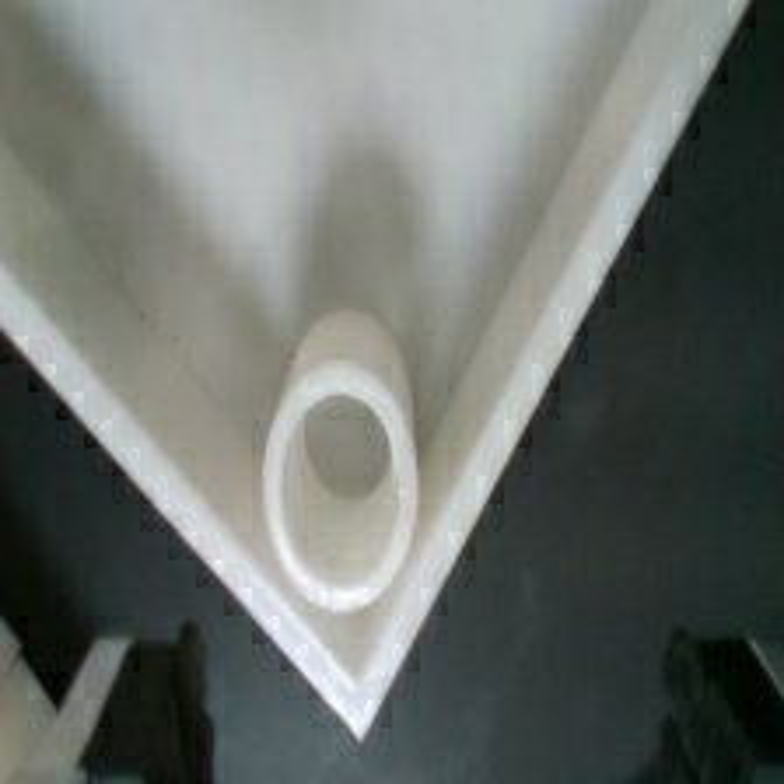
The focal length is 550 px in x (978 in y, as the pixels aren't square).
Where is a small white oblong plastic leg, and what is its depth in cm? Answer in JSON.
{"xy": [341, 554], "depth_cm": 12.4}
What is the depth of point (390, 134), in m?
0.132
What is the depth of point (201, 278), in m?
0.137
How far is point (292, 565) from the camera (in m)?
0.113
